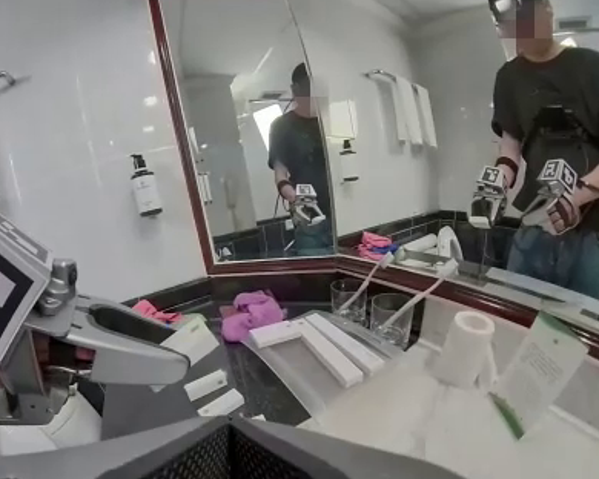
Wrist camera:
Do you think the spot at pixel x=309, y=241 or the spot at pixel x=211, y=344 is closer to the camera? the spot at pixel x=211, y=344
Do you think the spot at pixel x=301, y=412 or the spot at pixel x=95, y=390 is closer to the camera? the spot at pixel x=301, y=412
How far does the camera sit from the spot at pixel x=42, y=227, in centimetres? 38.2cm
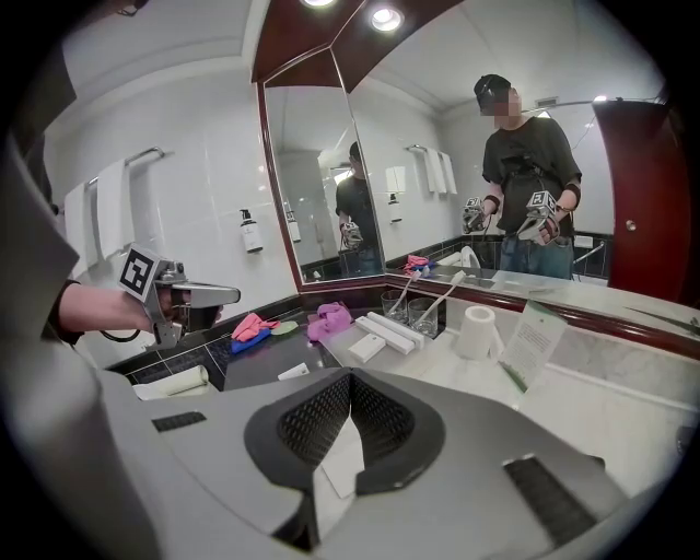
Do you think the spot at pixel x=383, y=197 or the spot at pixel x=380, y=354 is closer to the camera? the spot at pixel x=380, y=354
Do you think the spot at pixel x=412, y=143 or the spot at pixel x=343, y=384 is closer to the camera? the spot at pixel x=343, y=384
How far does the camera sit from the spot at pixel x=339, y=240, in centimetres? 61.3cm
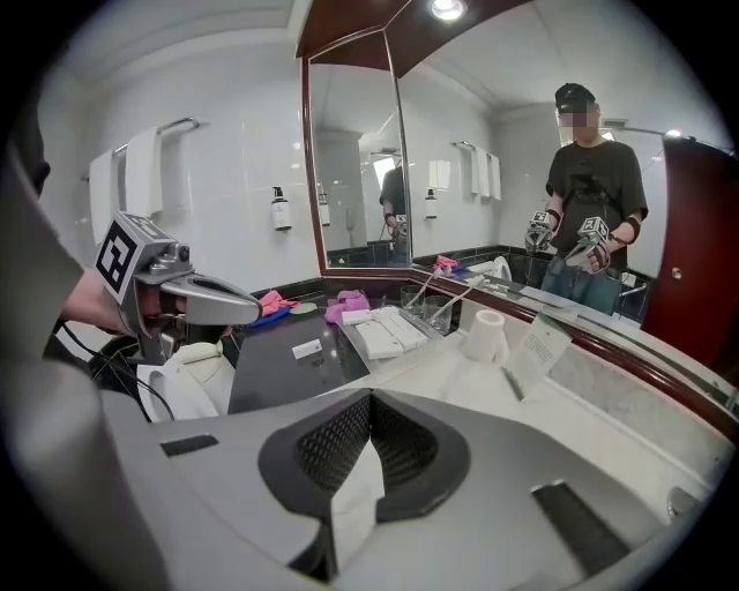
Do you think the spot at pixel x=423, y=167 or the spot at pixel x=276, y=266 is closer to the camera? the spot at pixel x=276, y=266
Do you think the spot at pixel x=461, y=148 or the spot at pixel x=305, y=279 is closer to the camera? the spot at pixel x=305, y=279
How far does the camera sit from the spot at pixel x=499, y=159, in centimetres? 109.5cm
